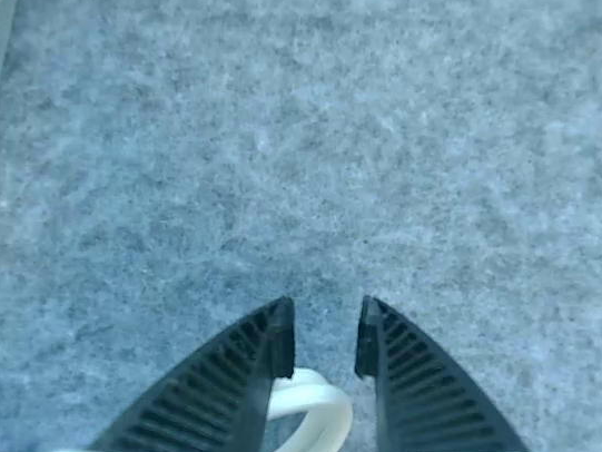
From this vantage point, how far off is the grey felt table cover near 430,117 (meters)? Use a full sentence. From where the picture was taken, the grey felt table cover near 430,117 is about 0.14 meters away.
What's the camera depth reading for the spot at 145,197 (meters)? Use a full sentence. The spot at 145,197 sits 0.14 meters from the camera.
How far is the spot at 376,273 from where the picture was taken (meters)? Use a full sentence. The distance between the lens and the spot at 376,273 is 0.13 meters.
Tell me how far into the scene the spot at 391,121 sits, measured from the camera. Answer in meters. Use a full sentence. Seen from the camera, the spot at 391,121 lies at a depth of 0.14 meters.
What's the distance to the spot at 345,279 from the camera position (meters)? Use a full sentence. The spot at 345,279 sits 0.13 meters from the camera.
